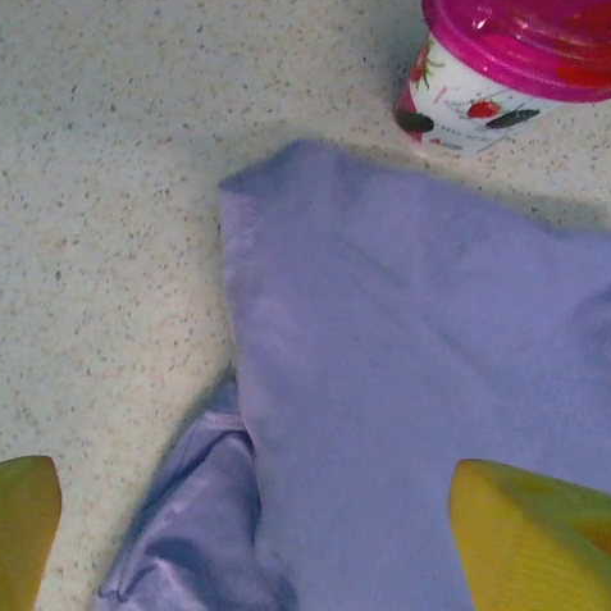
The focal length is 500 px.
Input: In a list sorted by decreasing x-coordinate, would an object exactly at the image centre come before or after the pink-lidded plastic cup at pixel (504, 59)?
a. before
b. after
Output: b.
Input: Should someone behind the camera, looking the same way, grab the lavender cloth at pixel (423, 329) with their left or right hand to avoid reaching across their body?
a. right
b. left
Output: a.
